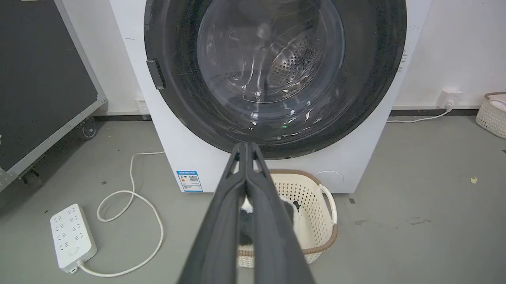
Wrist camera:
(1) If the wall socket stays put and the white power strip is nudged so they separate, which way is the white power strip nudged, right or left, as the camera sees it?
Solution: left
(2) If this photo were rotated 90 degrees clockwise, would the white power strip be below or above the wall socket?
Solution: above
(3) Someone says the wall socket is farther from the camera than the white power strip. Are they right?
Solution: yes
